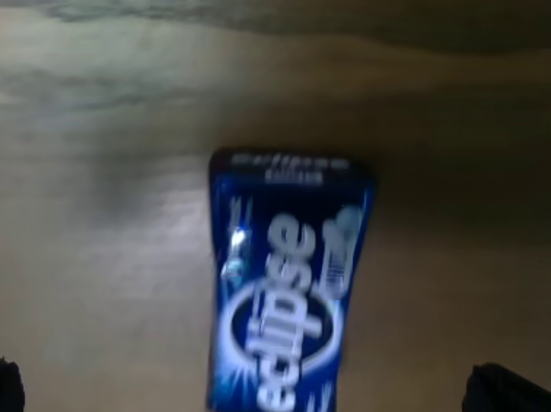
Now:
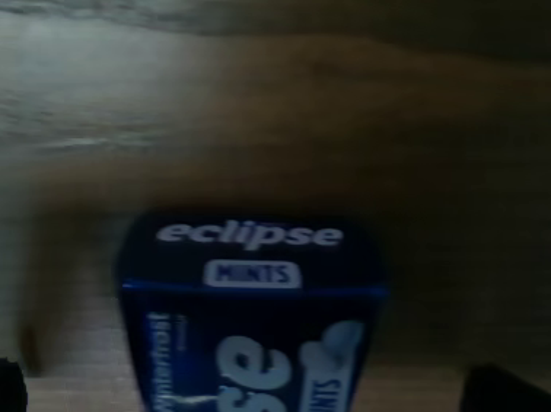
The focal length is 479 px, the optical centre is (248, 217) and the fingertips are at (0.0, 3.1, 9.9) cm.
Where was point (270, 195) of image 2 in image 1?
[301, 142]
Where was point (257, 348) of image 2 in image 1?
[295, 223]
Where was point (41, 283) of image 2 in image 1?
[150, 196]
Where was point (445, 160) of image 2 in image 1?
[416, 118]
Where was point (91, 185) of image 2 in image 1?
[184, 131]
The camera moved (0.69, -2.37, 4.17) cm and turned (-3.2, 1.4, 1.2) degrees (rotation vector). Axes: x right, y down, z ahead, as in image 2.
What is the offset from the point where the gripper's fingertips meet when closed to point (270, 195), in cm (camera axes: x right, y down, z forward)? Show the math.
Same point in image 1: (301, 142)
Lens distortion: small
Corrected for the turn = (301, 142) rotated by (3.2, -1.4, -1.2) degrees = (288, 114)
Disparity in y = 114 - 195 = -81 px
Pixels from centre = 114 - 217 = -103 px
Depth = (focal length * move down - pixels from centre * move ahead) / disparity = (479 * (-2.37) - (-103) * 4.17) / (-81) = (-1135.23 - (-429.51)) / (-81) = -705.72 / (-81) = 8.7 cm
Right of the camera = (x - centre x) * depth / focal length = (270 - 248) * 8.7 / 479 = 0.4 cm
Down from the camera = (y - centre y) * depth / focal length = (195 - 217) * 8.7 / 479 = -0.4 cm
From the fingertips = (right, down, depth) - fingertips = (0.4, -0.4, 8.7) - (0.0, 3.1, 9.9) = (0.4, -3.5, -1.2) cm
Would the fingertips close on that exact spot? no
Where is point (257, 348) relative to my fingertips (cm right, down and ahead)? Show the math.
Same point in image 1: (295, 223)
Lens distortion: small
Corrected for the turn = (295, 223) rotated by (3.2, -1.4, -1.2) degrees = (283, 195)
Disparity in y = 195 - 348 = -153 px
Pixels from centre = 195 - 217 = -22 px
Depth = (focal length * move down - pixels from centre * move ahead) / disparity = (479 * (-2.37) - (-22) * 4.17) / (-153) = (-1135.23 - (-91.74)) / (-153) = -1043.49 / (-153) = 6.8 cm
Right of the camera = (x - centre x) * depth / focal length = (257 - 248) * 6.8 / 479 = 0.1 cm
Down from the camera = (y - centre y) * depth / focal length = (348 - 217) * 6.8 / 479 = 1.9 cm
From the fingertips = (right, down, depth) - fingertips = (0.1, 1.9, 6.8) - (0.0, 3.1, 9.9) = (0.1, -1.2, -3.1) cm
Would the fingertips close on that exact spot? no
